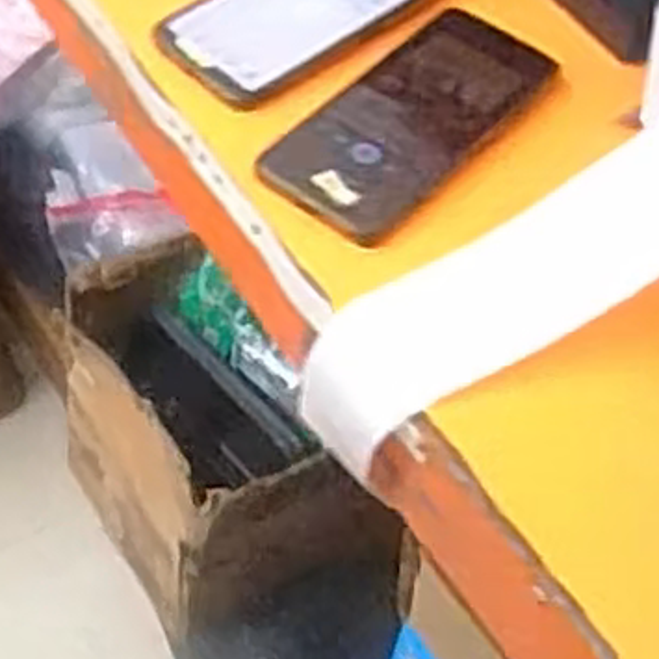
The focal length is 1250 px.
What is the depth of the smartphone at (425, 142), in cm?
65.2
